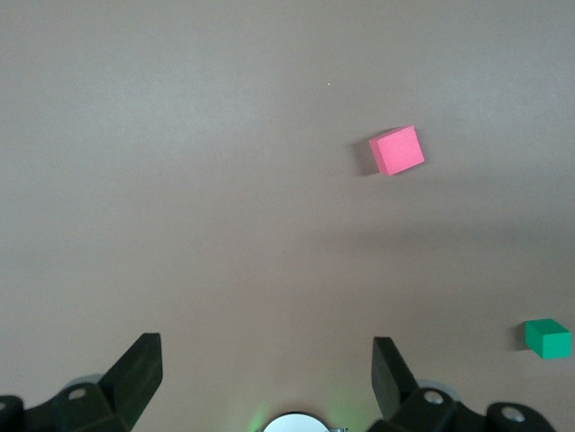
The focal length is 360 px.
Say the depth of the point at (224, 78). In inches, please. ~23.4 inches
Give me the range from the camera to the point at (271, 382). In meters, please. ~0.712 meters
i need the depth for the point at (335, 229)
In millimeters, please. ~644 millimeters
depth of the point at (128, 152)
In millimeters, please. ~622 millimeters
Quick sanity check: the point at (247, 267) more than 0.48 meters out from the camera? yes
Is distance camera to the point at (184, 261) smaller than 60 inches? yes
